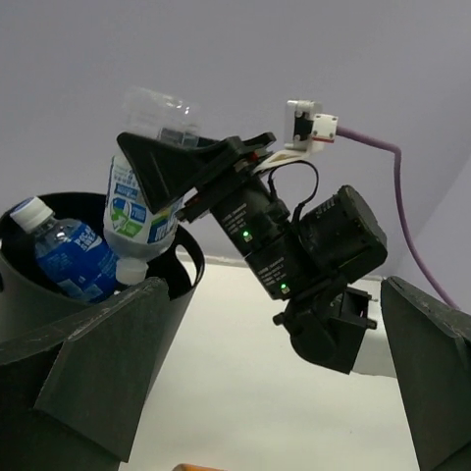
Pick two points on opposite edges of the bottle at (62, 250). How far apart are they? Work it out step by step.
True size ≈ 6.0 cm
Opposite edges: (43, 270), (88, 225)
Size in the image = √((88 − 43)² + (270 − 225)²) = 64 px
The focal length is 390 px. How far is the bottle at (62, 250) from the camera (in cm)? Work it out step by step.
Depth = focal length × true size / size in the image = 390 × 6.0 / 64 = 36.6 cm
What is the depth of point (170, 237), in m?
0.390
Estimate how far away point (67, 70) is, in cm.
59.5
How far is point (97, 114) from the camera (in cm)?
64.8
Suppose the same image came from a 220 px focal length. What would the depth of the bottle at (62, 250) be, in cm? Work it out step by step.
Depth = focal length × true size / size in the image = 220 × 6.0 / 64 = 20.6 cm
